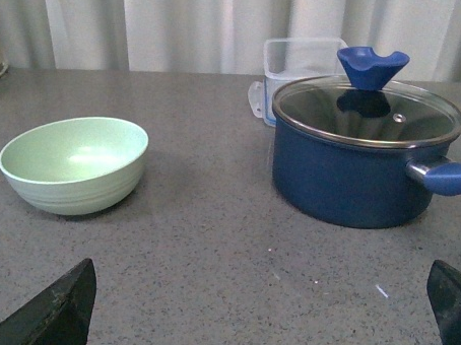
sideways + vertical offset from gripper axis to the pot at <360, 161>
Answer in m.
right: 0.105 / down: 0.082
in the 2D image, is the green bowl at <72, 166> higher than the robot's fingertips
yes
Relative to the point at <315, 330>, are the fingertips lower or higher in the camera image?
higher
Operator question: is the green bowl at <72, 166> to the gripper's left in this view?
yes
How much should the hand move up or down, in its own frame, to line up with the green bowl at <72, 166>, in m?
down: 0.138
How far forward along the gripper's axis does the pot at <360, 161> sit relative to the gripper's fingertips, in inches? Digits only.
8.5
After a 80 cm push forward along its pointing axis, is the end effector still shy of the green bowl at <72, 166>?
no
